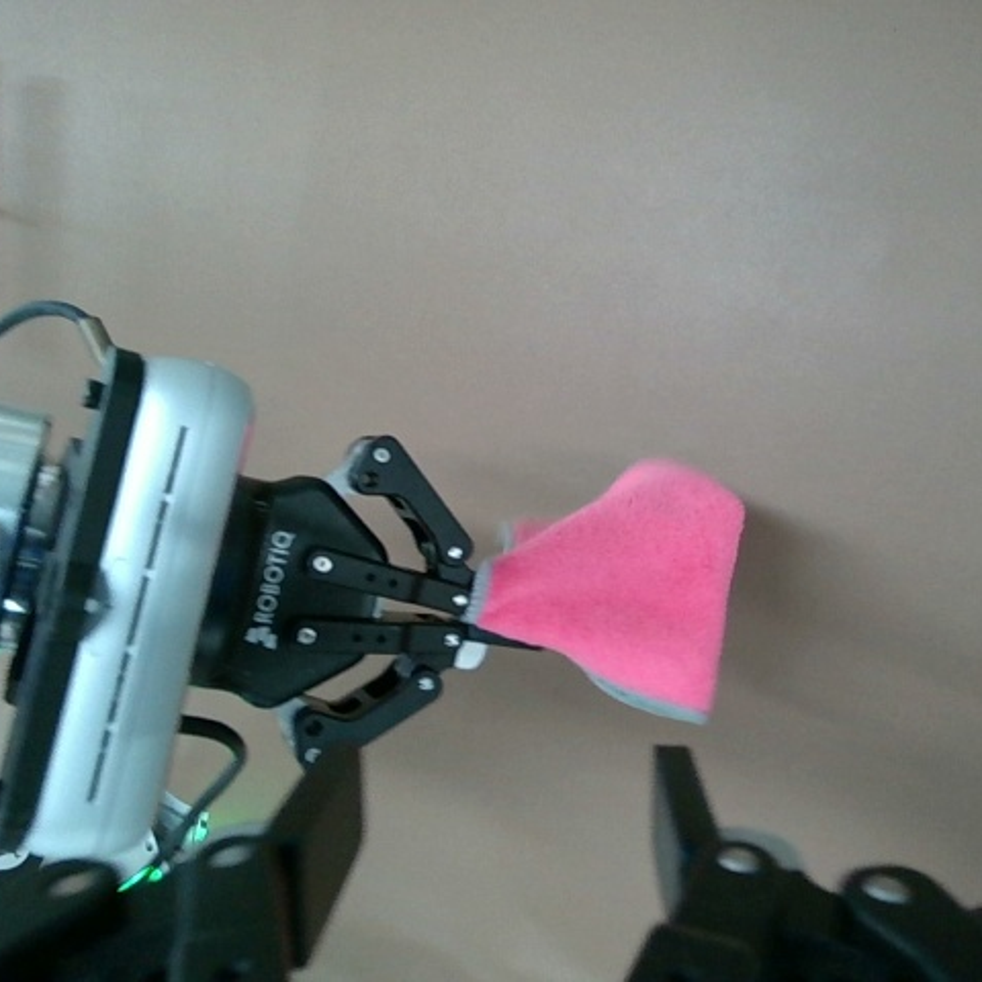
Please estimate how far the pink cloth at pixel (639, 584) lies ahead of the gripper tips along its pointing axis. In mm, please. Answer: Around 182 millimetres forward.
